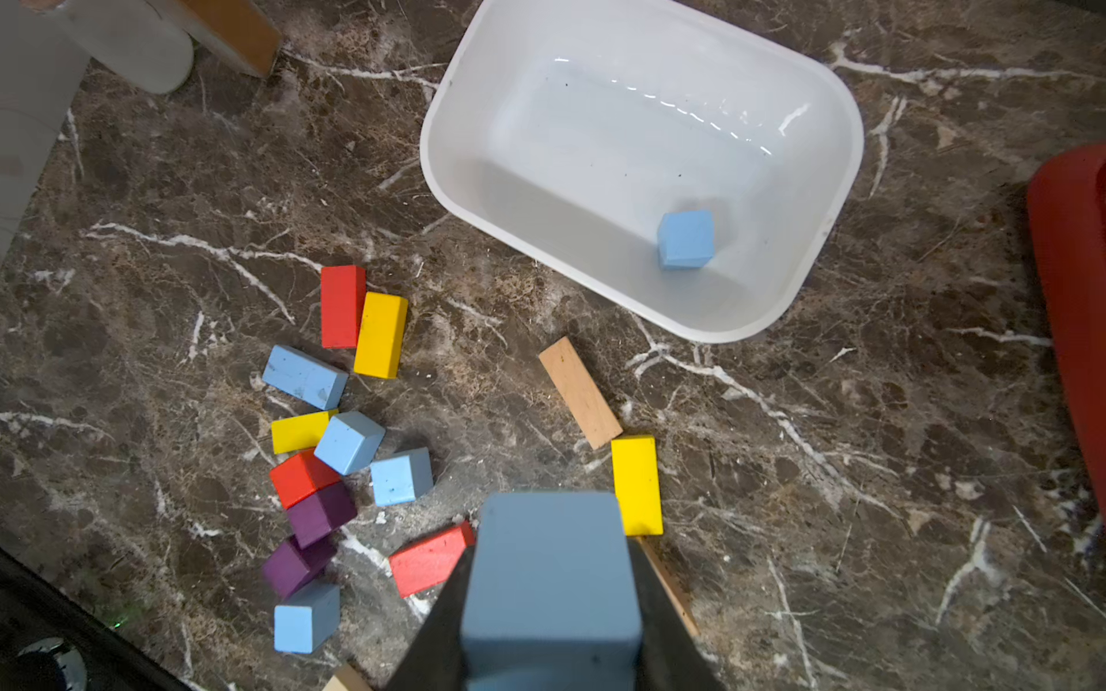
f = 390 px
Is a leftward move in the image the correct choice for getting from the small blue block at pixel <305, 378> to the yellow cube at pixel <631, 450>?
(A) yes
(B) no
B
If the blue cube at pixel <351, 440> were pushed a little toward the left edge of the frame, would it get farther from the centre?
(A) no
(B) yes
B
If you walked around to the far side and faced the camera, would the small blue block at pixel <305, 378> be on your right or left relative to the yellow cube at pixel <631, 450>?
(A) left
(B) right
B
